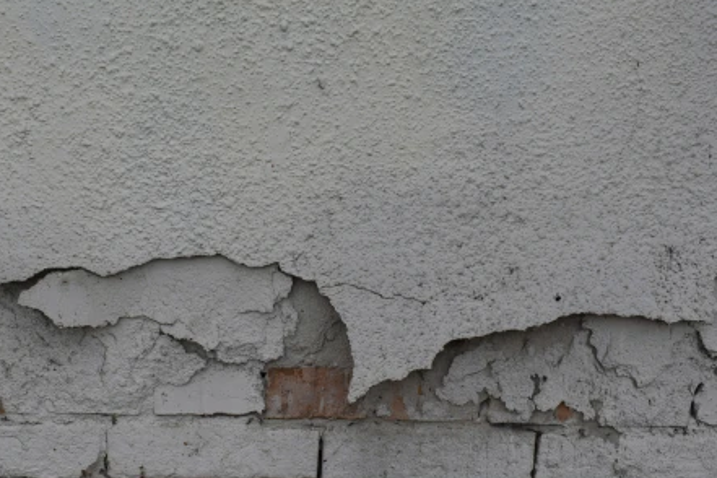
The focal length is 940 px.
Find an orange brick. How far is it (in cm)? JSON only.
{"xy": [309, 394], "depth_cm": 106.6}
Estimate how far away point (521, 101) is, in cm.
98.2
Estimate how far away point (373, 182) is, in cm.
99.8
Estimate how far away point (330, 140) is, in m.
0.986
